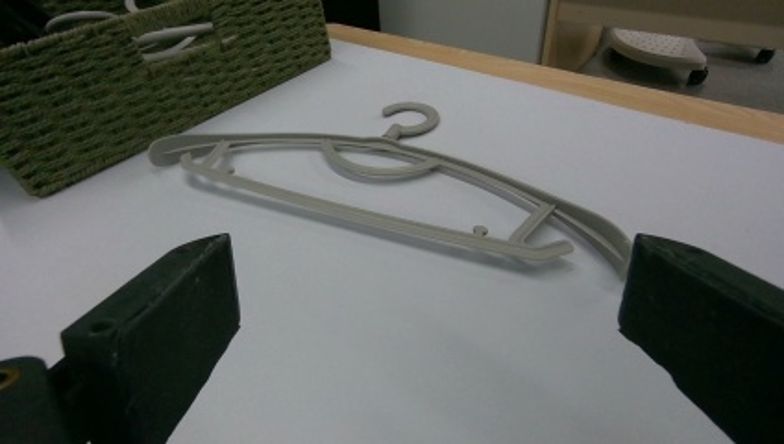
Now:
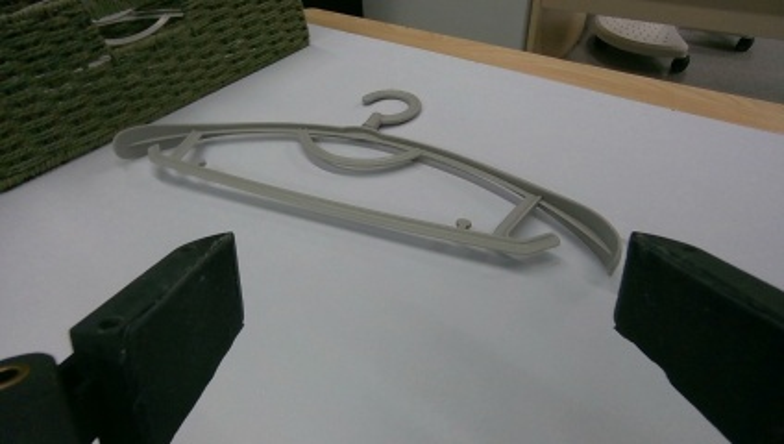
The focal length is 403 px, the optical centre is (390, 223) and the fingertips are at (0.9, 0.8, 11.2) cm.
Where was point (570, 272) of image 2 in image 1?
[583, 278]
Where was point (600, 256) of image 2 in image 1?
[613, 262]
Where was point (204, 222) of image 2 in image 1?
[231, 227]
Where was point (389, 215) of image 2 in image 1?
[408, 221]
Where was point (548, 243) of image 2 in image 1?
[562, 249]
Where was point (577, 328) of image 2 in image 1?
[588, 331]
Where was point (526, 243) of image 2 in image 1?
[540, 249]
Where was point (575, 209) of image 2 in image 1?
[589, 218]
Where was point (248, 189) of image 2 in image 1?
[274, 196]
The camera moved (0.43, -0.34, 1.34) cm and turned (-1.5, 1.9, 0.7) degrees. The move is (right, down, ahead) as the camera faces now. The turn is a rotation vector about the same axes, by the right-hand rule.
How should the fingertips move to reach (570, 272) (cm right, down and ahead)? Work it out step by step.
In image 1: (583, 278)
Lens distortion: small
Without the rotation = (583, 278) rotated by (1.5, -1.9, -0.7) degrees = (567, 264)
Disparity in y = 264 - 272 = -8 px, too small to triangulate
Depth by eye: about 24.5 cm
Right of the camera = (x - centre x) * depth / focal length = (570 - 390) * 24.5 / 403 = 10.9 cm
Down from the camera = (y - centre y) * depth / focal length = (272 - 223) * 24.5 / 403 = 3.0 cm
From the fingertips = (right, down, depth) - fingertips = (10.9, 3.0, 24.5) - (0.9, 0.8, 11.2) = (10.0, 2.2, 13.3) cm
Is that point where the fingertips would close? no
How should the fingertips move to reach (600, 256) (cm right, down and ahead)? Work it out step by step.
In image 1: (613, 262)
Lens distortion: small
Without the rotation = (613, 262) rotated by (1.5, -1.9, -0.7) degrees = (596, 248)
Disparity in y = 248 - 256 = -8 px, too small to triangulate
Depth by eye: about 24.6 cm
Right of the camera: about 13.0 cm
Down from the camera: about 2.0 cm
From the fingertips = (right, down, depth) - fingertips = (13.0, 2.0, 24.6) - (0.9, 0.8, 11.2) = (12.1, 1.2, 13.4) cm
Is that point where the fingertips would close? no
